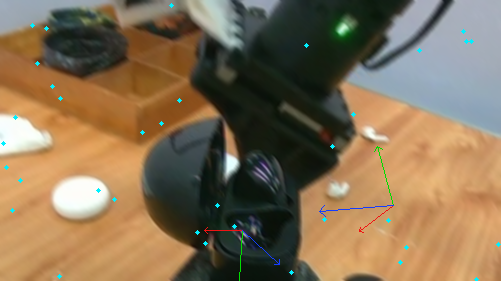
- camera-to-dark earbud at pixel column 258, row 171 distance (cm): 12.6
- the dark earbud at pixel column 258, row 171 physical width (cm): 1.2
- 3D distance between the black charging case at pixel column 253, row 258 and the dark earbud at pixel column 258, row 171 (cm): 2.7
